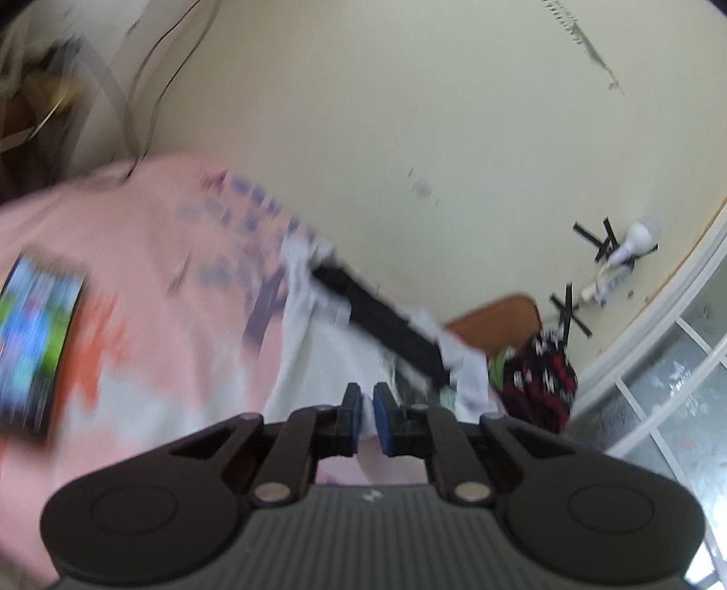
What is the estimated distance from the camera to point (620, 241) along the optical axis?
0.640 meters

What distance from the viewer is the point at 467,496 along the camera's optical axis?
0.057 meters

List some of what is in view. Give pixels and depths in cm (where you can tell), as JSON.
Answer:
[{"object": "cream wall", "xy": [455, 114], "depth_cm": 51.1}, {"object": "black band", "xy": [382, 318]}, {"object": "phone", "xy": [37, 336]}, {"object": "white bulb fitting", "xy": [636, 238], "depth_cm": 58.5}]

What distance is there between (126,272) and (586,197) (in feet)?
2.651

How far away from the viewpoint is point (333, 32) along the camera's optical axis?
418 mm

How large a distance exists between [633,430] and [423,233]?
31.16 inches

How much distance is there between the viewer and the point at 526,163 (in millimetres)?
559

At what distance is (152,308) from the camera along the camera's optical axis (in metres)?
0.281

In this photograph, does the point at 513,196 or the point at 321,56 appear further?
the point at 513,196

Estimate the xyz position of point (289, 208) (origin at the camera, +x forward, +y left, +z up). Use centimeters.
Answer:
(60.7, 15.4, 19.2)

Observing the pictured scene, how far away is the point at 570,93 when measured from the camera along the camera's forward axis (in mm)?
470

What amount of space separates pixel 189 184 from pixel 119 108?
0.225m

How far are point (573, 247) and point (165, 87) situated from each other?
90.9cm

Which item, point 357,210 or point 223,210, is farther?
point 357,210

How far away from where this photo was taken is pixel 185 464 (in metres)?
0.063

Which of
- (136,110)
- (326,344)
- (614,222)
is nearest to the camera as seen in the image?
(326,344)

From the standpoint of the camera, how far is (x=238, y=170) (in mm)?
556

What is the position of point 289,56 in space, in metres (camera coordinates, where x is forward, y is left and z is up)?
(0.440, 0.138, 0.431)
